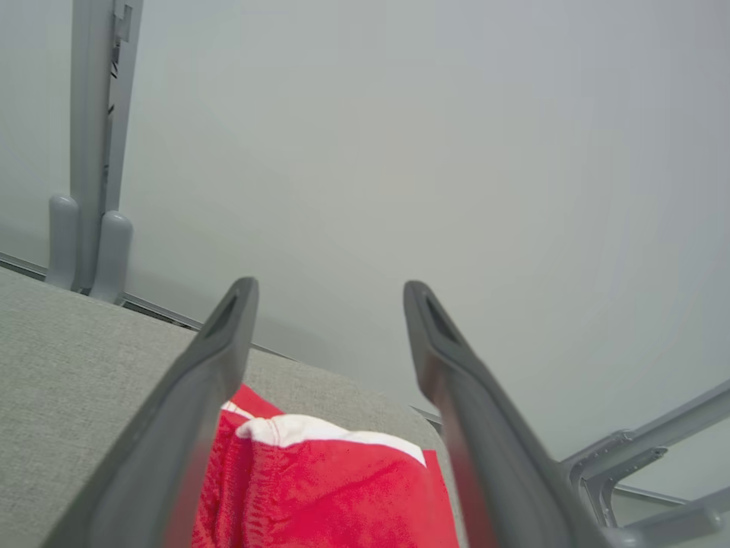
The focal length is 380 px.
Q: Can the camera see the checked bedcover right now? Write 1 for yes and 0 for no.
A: 0
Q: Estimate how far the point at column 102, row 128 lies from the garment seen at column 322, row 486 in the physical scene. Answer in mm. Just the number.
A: 446
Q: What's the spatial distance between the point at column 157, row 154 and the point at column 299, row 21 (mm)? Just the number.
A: 225
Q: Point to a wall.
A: column 459, row 153
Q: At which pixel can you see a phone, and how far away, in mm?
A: Not in the image
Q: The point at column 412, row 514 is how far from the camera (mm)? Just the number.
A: 235
